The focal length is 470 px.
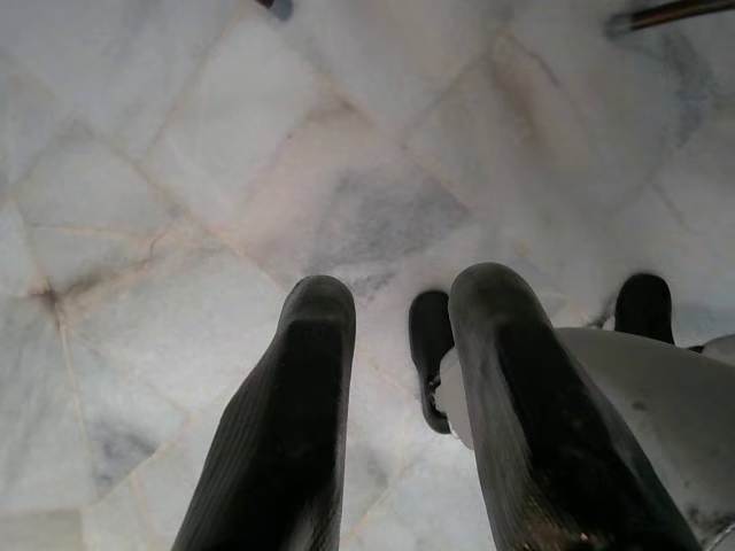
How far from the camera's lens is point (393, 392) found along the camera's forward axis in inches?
26.25

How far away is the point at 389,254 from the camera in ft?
2.14

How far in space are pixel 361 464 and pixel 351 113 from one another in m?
0.50

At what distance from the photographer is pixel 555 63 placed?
2.075 ft

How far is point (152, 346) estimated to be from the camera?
0.67 meters

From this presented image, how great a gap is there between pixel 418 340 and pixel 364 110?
12.57 inches

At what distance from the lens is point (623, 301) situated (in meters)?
0.64

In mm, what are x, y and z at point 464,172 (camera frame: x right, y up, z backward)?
(128, 138, -642)

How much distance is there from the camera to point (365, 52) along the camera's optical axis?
0.63 metres

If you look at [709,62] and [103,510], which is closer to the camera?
[709,62]

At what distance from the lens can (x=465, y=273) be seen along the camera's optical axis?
10.3cm

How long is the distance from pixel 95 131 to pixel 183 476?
0.51 m

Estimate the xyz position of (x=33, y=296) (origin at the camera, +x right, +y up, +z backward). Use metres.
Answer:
(-0.479, -0.033, -0.662)

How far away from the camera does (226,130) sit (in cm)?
63.9

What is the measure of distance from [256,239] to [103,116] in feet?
0.88
